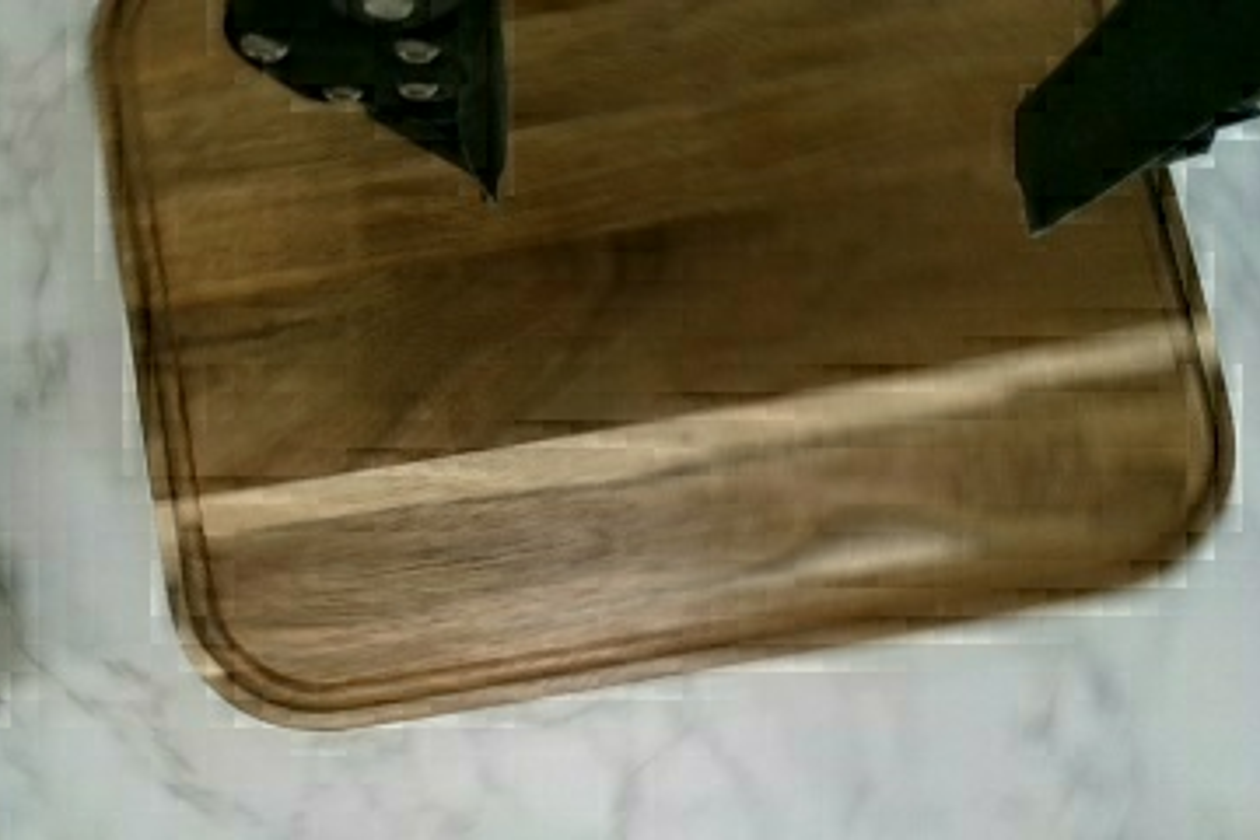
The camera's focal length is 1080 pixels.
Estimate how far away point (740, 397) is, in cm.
39.7
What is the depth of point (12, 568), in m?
0.395
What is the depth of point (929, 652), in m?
0.401
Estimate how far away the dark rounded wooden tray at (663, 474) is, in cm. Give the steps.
Real size ≈ 40.4 cm
Edges: (134, 364), (1219, 364)
Size in pixels = 1219 − 134 = 1085 px
Depth = focal length × real size ÷ size in pixels = 1080 × 40.4 ÷ 1085 = 40.2 cm
